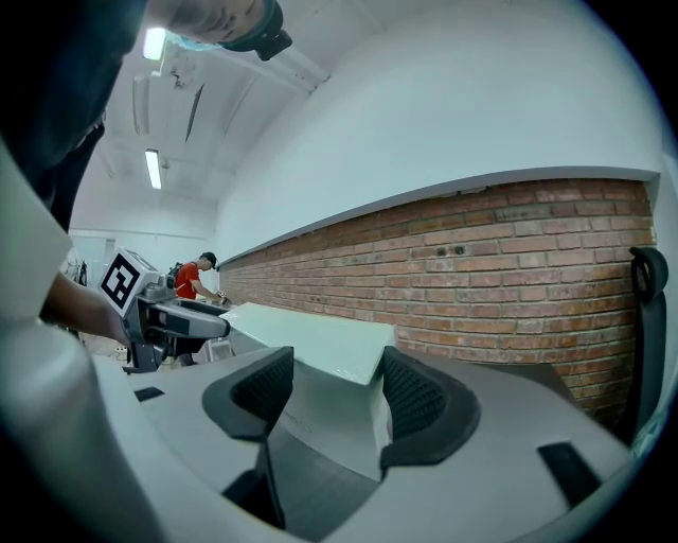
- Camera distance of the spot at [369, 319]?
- 0.784 m
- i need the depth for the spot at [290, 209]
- 1.061 m
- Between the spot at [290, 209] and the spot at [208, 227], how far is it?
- 3.628 m
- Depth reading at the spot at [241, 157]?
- 2.217 m
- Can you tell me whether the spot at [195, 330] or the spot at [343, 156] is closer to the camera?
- The spot at [195, 330]
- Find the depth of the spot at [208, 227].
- 3.216 m
